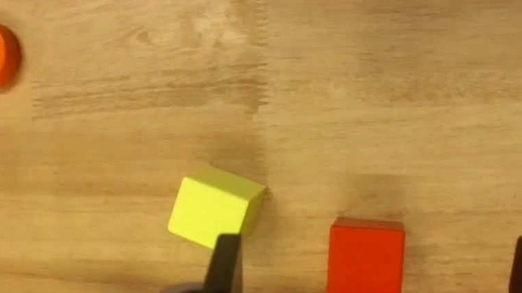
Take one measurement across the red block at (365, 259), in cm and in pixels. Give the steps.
Physical span ≈ 3.2 cm
Edges: (328, 257), (402, 262)
Span in pixels = sqrt((402 - 328)^2 + (262 - 257)^2) = 74 px
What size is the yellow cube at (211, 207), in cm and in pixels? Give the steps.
Physical span ≈ 3.9 cm
Edges: (177, 196), (254, 221)
Span in pixels = sqrt((254 - 177)^2 + (221 - 196)^2) = 81 px
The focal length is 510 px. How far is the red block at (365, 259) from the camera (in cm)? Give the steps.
Depth = focal length * physical span / span in pixels = 510 * 3.2 / 74 = 22.1 cm
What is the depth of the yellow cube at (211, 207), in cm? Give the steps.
Depth = focal length * physical span / span in pixels = 510 * 3.9 / 81 = 24.6 cm
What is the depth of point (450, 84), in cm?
23.4
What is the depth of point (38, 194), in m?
0.286
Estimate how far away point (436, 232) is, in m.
0.241
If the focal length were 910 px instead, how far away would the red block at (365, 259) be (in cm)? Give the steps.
Depth = focal length * physical span / span in pixels = 910 * 3.2 / 74 = 39.4 cm
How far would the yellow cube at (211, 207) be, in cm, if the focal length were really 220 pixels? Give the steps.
Depth = focal length * physical span / span in pixels = 220 * 3.9 / 81 = 10.6 cm
